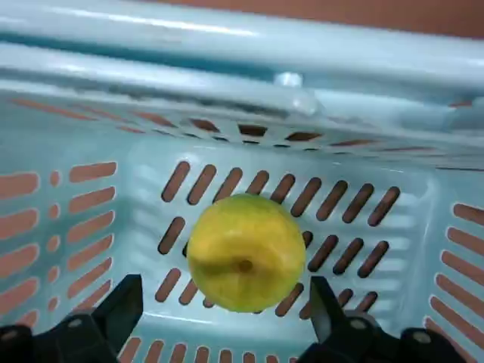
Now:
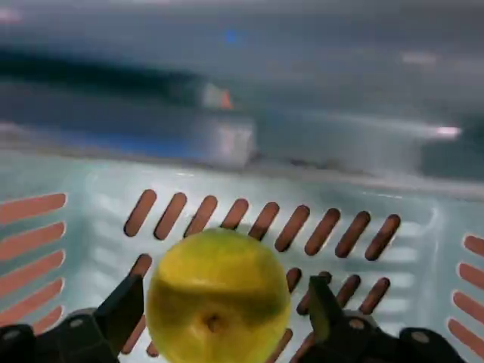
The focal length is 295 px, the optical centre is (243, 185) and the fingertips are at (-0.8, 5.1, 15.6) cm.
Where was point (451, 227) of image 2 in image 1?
[443, 198]
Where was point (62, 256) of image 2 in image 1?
[112, 216]
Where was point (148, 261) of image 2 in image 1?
[182, 223]
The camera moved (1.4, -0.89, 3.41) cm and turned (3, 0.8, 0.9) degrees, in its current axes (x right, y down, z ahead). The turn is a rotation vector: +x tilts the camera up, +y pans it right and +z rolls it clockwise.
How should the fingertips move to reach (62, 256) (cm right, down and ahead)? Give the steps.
Match in image 1: (112, 216)
Lens distortion: small
Corrected for the turn = (112, 216) rotated by (-3, -0.8, -0.9) degrees = (107, 234)
Parallax in x = 107 − 62 = 45 px
Pixels from centre = 107 − 243 = -136 px
Depth = (focal length × move right − pixels from centre × move ahead) / parallax = (295 × 1.4 − (-136) × 3.41) / 45 = (413 − (-463.76)) / 45 = 876.76 / 45 = 19.5 cm
Right of the camera ≈ -12.1 cm
Down from the camera ≈ 4.8 cm
From the fingertips = (right, down, depth) − fingertips = (-12.1, 4.8, 19.5) − (-0.8, 5.1, 15.6) = (-11.3, -0.3, 3.9) cm
Between the fingers? no
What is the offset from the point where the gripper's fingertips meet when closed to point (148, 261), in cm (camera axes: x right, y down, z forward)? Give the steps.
Match in image 1: (182, 223)
Lens distortion: small
Corrected for the turn = (182, 223) rotated by (-3, -0.8, -0.9) degrees = (178, 240)
Parallax in x = 178 − 148 = 30 px
Pixels from centre = 178 − 243 = -65 px
Depth = (focal length × move right − pixels from centre × move ahead) / parallax = (295 × 1.4 − (-65) × 3.41) / 30 = (413 − (-221.65)) / 30 = 634.65 / 30 = 21.2 cm
Right of the camera = (x − centre x) × depth / focal length = (148 − 243) × 21.2 / 295 = -6.8 cm
Down from the camera = (y − centre y) × depth / focal length = (261 − 185) × 21.2 / 295 = 5.5 cm
From the fingertips = (right, down, depth) − fingertips = (-6.8, 5.5, 21.2) − (-0.8, 5.1, 15.6) = (-6.0, 0.4, 5.6) cm
Between the fingers? no
